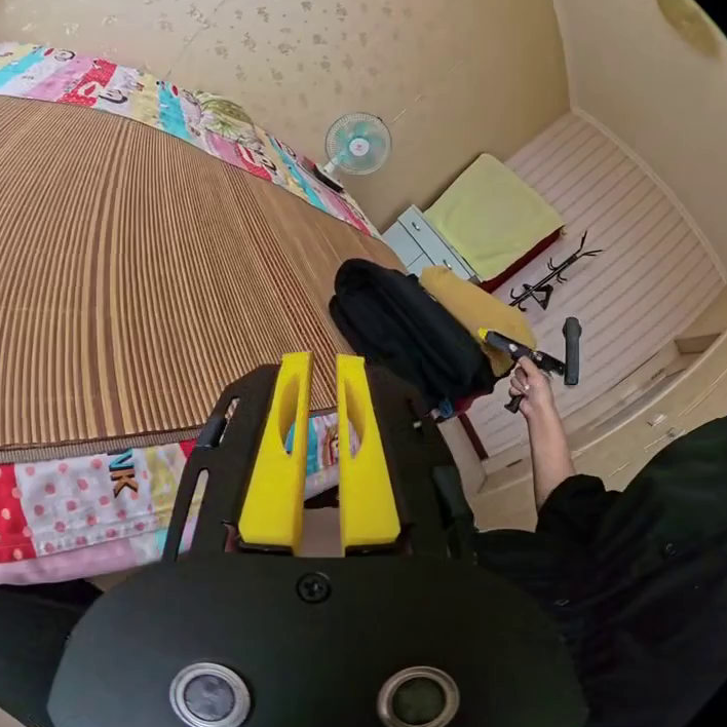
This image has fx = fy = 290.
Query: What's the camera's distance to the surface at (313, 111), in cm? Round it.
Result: Roughly 146 cm from the viewpoint.
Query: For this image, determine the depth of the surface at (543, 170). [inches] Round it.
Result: The surface at (543, 170) sits about 94 in away.
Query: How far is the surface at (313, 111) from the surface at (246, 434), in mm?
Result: Straight line: 2180 mm.
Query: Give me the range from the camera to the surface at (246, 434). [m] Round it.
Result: Roughly 0.08 m from the viewpoint.
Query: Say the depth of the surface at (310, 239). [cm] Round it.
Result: Roughly 94 cm from the viewpoint.
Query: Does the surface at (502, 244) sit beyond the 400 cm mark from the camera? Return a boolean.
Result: False
